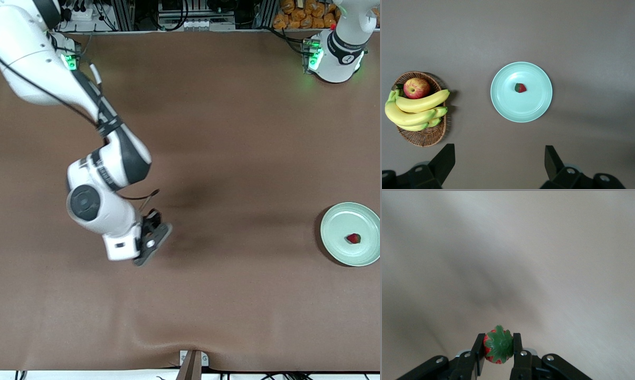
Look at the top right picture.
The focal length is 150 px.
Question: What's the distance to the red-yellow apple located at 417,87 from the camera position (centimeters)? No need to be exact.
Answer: 48 centimeters.

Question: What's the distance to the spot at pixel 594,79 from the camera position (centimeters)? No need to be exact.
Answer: 48 centimeters.

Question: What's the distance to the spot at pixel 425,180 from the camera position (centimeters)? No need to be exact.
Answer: 9 centimeters.

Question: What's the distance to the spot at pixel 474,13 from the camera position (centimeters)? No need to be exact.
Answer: 49 centimeters.

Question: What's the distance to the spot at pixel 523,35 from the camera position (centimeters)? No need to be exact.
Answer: 49 centimeters.

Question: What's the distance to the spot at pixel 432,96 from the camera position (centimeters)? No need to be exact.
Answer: 48 centimeters.

